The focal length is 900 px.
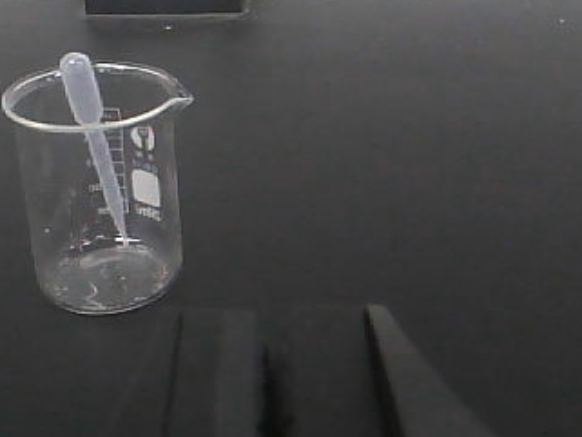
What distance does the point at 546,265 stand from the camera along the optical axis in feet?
1.478

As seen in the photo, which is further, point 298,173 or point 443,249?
point 298,173

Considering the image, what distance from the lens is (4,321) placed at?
418 millimetres

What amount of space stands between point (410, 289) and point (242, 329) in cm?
33.4

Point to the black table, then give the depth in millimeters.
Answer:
[562,149], 561 millimeters

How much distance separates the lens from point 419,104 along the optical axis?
626 mm

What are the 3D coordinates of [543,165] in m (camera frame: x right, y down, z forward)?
(0.151, -0.032, 0.542)

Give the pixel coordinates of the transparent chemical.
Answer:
(93, 194)

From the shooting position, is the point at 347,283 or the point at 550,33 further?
the point at 550,33

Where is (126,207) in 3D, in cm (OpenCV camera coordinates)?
(-7.3, -0.5, 39.4)

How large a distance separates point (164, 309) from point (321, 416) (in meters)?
0.332

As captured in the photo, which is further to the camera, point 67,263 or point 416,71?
point 416,71

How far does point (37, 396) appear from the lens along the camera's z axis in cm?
37.5

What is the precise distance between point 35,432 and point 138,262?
88 millimetres

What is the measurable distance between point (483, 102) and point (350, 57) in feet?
0.424

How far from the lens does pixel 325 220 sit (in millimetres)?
490

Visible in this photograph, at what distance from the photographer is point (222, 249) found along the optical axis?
0.467 meters

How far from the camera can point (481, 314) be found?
0.417 metres

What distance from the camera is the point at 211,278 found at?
44.4 cm
